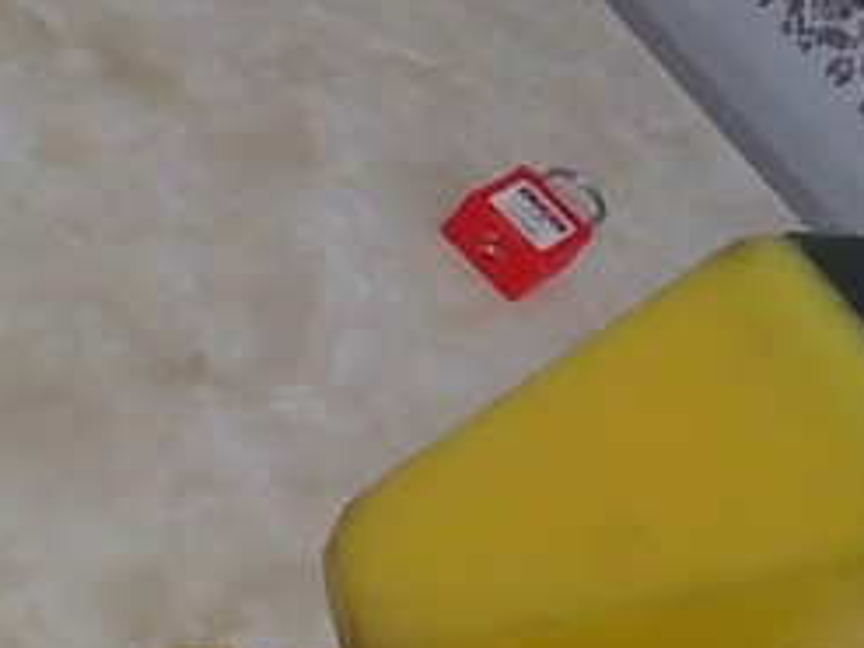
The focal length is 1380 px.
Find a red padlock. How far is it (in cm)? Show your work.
Pixel: (515, 225)
Endpoints: (491, 183), (567, 260)
Size in pixels = sqrt((567 - 491)**2 + (260 - 183)**2) = 108 px
Real size ~ 3.9 cm
Depth = focal length * real size / size in pixels = 1380 * 3.9 / 108 = 49.8 cm
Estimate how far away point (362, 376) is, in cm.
43.2
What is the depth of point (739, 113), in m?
0.736
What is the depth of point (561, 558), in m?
0.081
